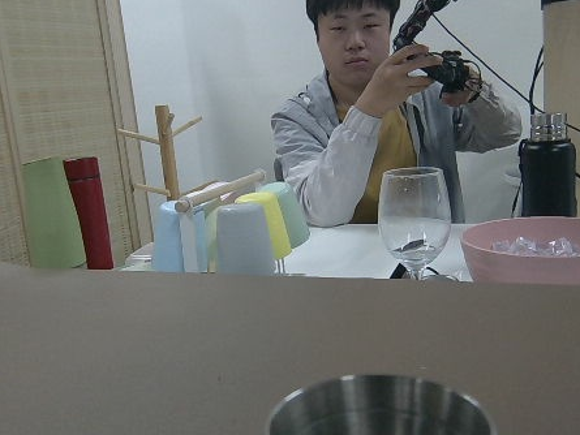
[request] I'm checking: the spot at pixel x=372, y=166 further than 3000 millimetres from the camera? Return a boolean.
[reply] false
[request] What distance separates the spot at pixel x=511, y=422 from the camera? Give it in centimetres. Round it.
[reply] 33 centimetres, roughly.
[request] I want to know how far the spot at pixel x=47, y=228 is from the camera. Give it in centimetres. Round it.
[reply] That's 79 centimetres.
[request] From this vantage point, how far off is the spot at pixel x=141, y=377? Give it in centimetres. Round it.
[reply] The depth is 42 centimetres.
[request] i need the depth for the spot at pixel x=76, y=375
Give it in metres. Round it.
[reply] Estimated at 0.43 metres.
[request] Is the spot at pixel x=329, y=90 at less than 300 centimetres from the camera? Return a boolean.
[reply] true
